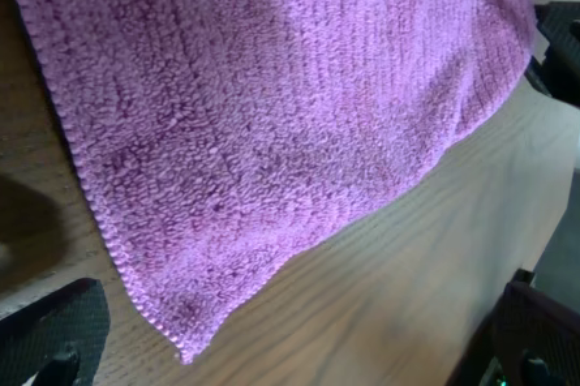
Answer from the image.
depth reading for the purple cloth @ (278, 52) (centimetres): 14.3
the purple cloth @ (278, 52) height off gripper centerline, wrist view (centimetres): up 3.9
